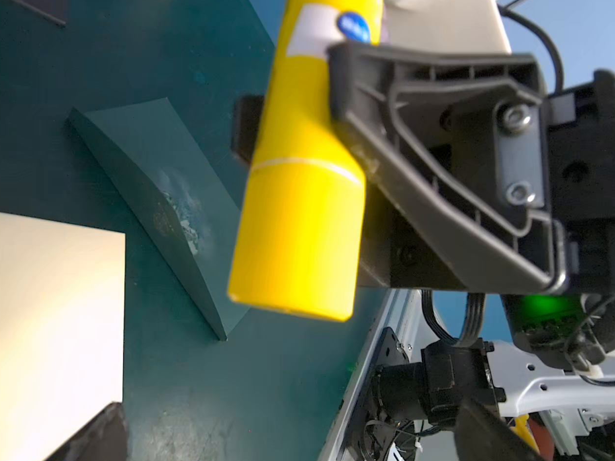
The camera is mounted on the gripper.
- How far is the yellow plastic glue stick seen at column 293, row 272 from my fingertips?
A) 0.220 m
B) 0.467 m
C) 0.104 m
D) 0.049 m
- D
